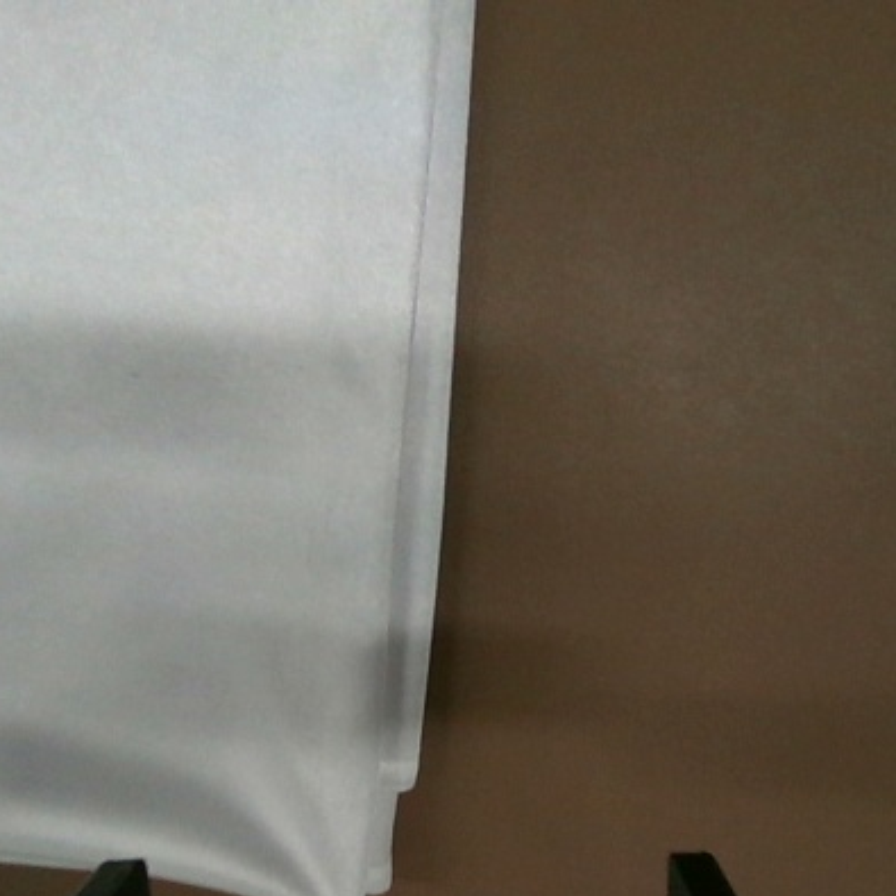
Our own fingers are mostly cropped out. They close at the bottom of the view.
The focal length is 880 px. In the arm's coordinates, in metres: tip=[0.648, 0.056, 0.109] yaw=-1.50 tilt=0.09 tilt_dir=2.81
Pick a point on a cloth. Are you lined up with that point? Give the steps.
Cloth: at (98, 271)
Spot straight below the gripper: (443, 673)
Offset right in the image ≈ -0.095 m
Offset up in the image ≈ 0.120 m
Image right, in the arm's axes = (cos(yaw), sin(yaw)) = (cos(-1.50), sin(-1.50)) = (0.071, -0.997)
Image up, in the arm's axes = (-sin(yaw), cos(yaw)) = (0.997, 0.071)
Move = offset right × image right + offset up × image up = -0.095 × (0.071, -0.997) + 0.120 × (0.997, 0.071) = (0.113, 0.103) m
Target = tip + move = (0.648, 0.056) + (0.113, 0.103) = (0.761, 0.159) m
Length of the move = √(0.113² + 0.103²) = 0.153 m
Lined up (within 0.02 m)? 0.153 ≥ 0.02, so no
